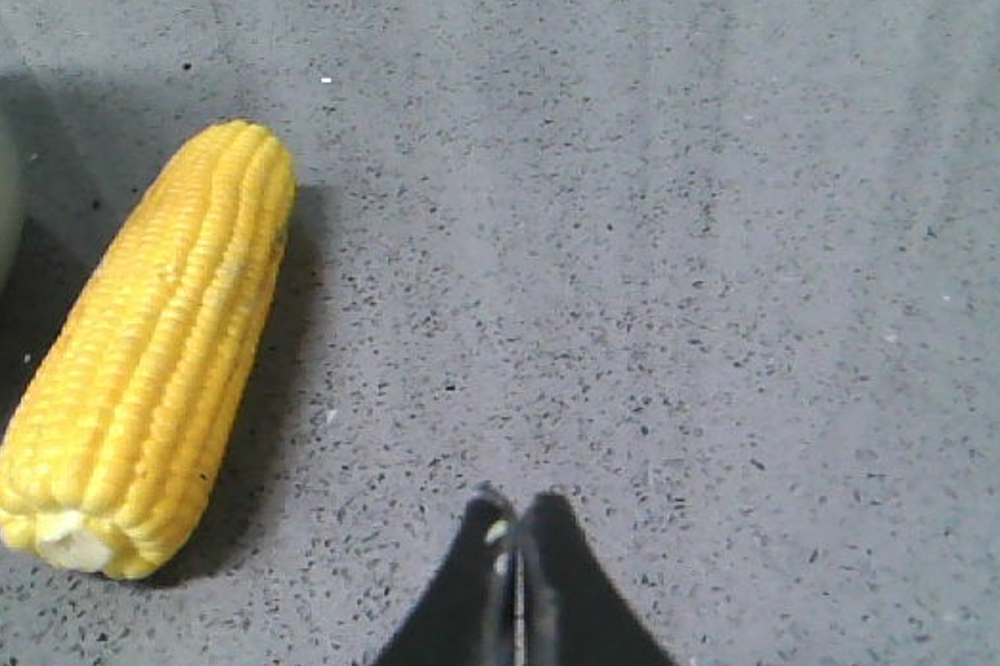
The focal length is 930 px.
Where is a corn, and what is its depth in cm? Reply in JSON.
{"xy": [111, 452], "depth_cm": 21.6}
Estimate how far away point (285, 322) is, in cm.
30.2
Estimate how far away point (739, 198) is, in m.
0.33
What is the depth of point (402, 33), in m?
0.43
